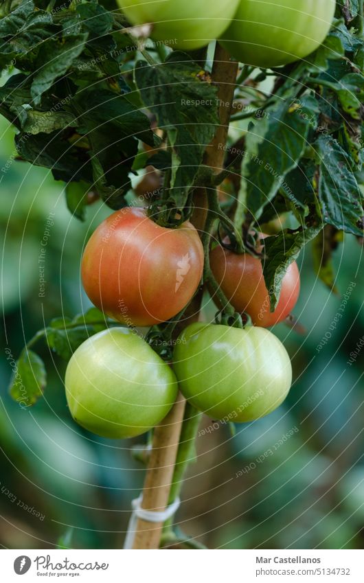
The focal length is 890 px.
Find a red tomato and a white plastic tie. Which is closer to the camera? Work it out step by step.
Red tomato: at (141, 268), depth ≈ 52.4 cm
White plastic tie: at (147, 518), depth ≈ 64.9 cm
Compare the depths: 52.4 < 64.9
Closer: red tomato
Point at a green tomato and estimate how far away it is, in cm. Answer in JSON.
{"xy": [232, 370], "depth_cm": 53.6}
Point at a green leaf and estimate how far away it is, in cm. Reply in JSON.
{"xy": [180, 113], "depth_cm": 48.6}
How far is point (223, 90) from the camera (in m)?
0.54
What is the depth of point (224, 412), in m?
0.54
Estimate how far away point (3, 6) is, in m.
0.53
